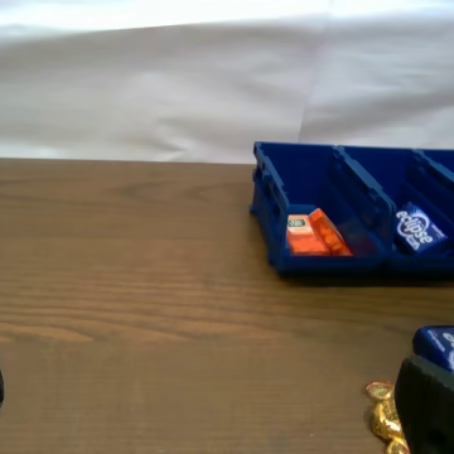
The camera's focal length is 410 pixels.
the orange box at (327, 231) L/R of the jaws = right
the orange box at (327, 231) forward separation from the gripper tips along the tool axis (centimetres) = 30.9
